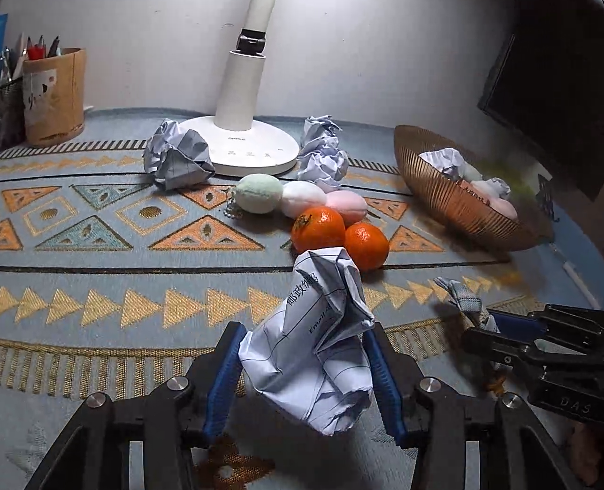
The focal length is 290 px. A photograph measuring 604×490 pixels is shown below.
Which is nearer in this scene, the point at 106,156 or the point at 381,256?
the point at 381,256

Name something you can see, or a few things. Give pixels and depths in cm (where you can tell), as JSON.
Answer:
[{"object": "crumpled paper ball", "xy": [315, 345], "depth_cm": 10.1}, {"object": "dark monitor", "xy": [559, 82]}, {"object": "bow", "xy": [463, 298], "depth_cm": 17.3}]

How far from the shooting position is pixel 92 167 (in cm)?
23.8

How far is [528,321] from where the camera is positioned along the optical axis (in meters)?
0.157

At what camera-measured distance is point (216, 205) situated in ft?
0.794

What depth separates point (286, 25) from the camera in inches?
12.58

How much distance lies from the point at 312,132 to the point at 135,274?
0.293 meters

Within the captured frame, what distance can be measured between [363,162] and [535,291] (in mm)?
315

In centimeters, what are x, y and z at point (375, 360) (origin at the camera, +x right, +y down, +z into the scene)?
(2.6, 4.0, 9.3)

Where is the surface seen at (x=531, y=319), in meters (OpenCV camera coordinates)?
(0.169, 0.053, 0.158)

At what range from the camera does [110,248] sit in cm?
17.4

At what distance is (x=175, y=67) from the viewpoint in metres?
0.321

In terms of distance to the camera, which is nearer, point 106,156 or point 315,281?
point 315,281

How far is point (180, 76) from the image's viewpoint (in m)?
0.333

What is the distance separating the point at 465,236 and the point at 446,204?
0.206ft

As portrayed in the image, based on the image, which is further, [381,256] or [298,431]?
[381,256]

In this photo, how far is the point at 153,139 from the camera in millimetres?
207

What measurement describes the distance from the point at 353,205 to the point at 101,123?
36.6 cm
